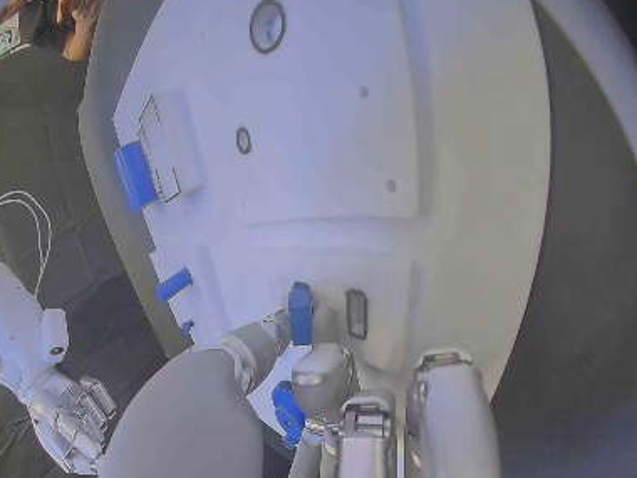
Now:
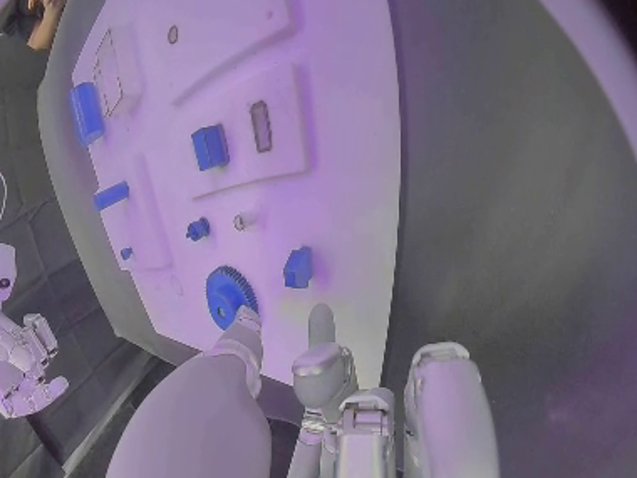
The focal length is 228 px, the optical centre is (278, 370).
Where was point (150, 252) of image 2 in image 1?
[213, 331]
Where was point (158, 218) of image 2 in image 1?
[224, 313]
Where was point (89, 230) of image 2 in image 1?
[143, 270]
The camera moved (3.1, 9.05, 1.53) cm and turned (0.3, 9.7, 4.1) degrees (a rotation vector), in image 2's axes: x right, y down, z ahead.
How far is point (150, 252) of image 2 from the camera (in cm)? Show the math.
Match in image 1: (213, 331)
Lens distortion: too large to triangulate
Depth by eye: about 24.0 cm
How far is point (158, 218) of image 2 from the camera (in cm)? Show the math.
Match in image 1: (224, 313)
Lens distortion: too large to triangulate
Depth by eye: about 21.0 cm
